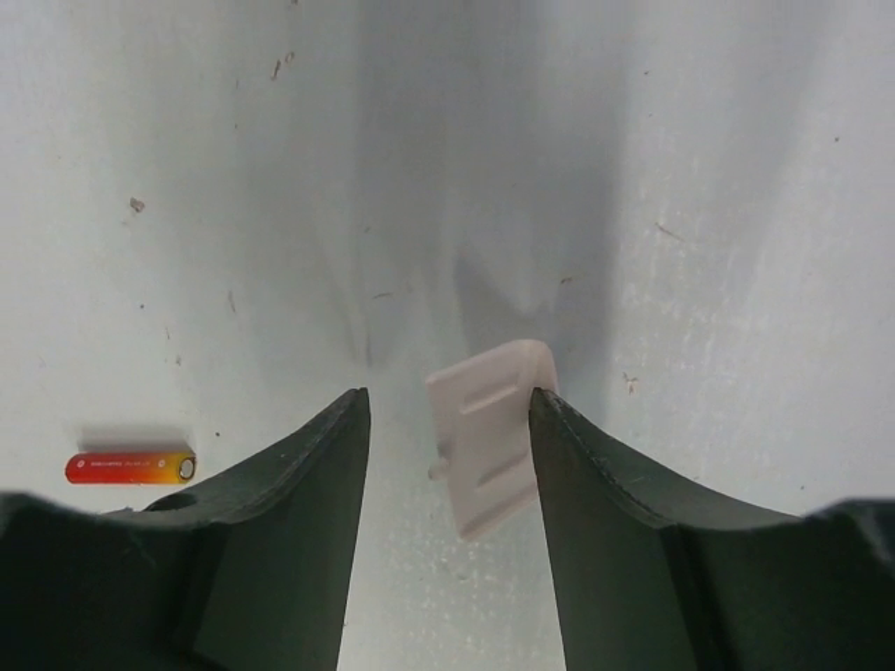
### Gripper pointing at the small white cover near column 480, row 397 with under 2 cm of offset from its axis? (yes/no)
Yes.

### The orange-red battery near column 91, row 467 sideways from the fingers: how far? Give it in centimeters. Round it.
Left 12 cm.

